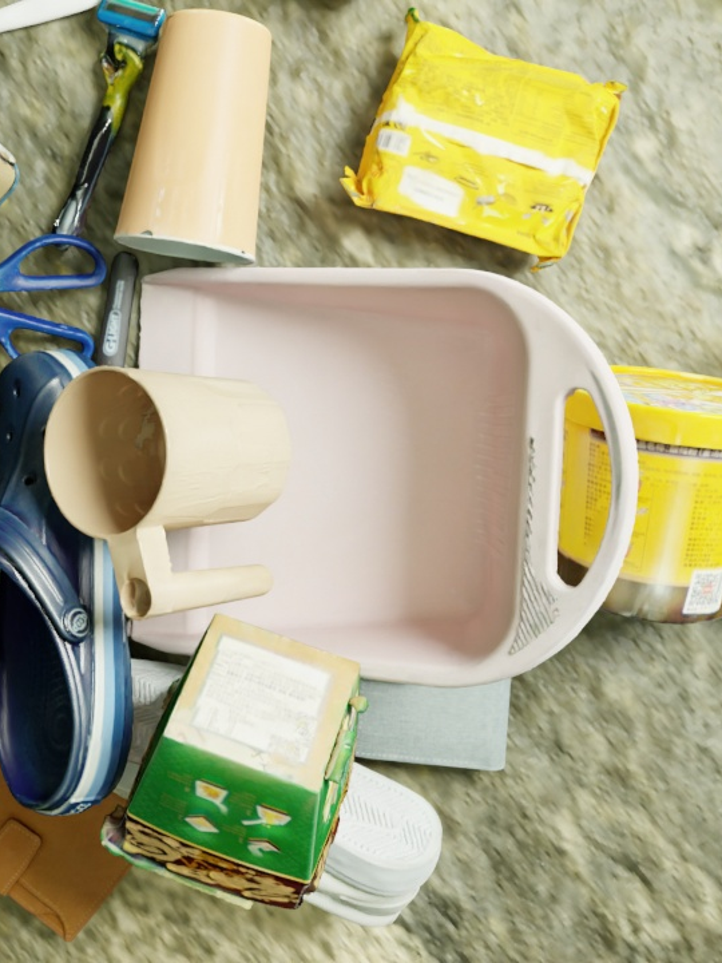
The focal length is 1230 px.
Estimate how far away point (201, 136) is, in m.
0.627
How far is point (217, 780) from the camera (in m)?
0.572
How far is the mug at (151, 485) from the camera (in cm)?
62.4
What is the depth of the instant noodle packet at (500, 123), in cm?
66.3
